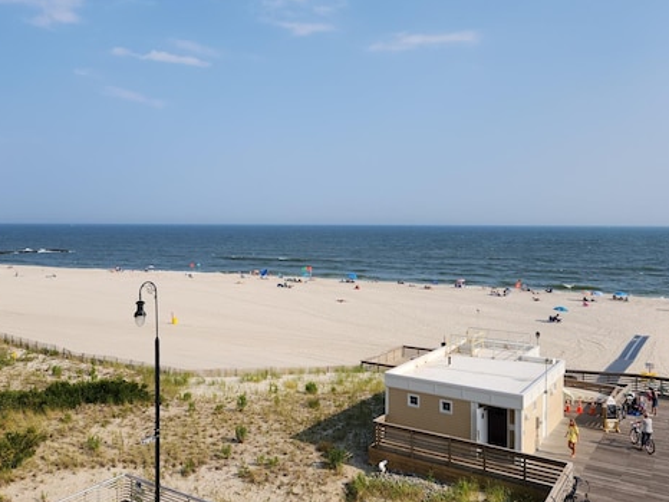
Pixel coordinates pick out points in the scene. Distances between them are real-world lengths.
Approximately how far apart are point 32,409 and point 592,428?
19974 mm

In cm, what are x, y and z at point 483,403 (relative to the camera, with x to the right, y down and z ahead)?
(428, 445, 1692)

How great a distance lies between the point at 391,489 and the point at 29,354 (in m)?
23.9

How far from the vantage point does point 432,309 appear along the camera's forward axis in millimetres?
57427

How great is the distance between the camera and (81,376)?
2683 centimetres

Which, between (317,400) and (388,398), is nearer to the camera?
(388,398)

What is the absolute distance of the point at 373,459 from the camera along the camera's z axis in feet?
58.3

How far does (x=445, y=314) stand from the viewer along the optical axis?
5418 cm

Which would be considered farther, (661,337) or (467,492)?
(661,337)

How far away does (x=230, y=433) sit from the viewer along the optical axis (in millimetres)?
20384

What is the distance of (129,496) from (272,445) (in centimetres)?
546

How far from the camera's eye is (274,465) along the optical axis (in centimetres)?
1782

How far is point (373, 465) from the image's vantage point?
701 inches

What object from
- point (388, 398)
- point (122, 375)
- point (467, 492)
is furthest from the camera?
point (122, 375)

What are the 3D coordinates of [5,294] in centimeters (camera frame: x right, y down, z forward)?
(-3651, 491, 6129)

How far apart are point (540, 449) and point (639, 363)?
22862 millimetres

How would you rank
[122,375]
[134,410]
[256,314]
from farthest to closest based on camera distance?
1. [256,314]
2. [122,375]
3. [134,410]

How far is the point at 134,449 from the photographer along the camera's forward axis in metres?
18.8

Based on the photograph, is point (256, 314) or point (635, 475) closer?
point (635, 475)

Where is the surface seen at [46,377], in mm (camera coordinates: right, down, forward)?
(-13750, 6091, 26562)

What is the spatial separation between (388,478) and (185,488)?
5916mm

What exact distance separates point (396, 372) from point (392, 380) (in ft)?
1.31

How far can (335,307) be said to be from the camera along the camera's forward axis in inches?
2263
